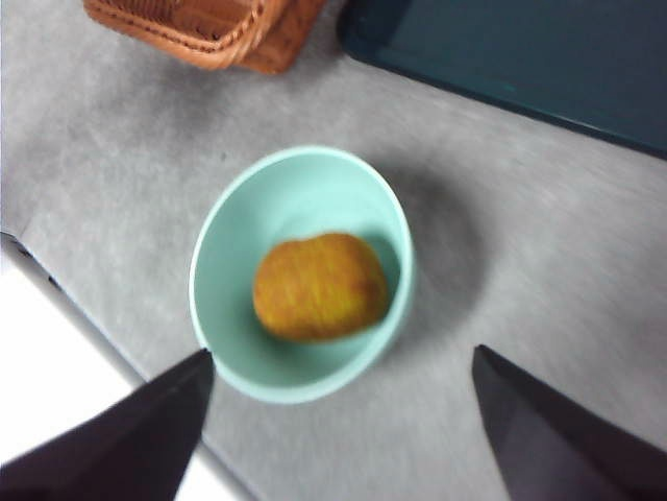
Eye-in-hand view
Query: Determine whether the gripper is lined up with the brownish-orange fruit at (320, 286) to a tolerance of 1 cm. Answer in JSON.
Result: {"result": false}
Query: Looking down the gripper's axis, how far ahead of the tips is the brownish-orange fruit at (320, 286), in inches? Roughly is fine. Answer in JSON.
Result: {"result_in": 4}
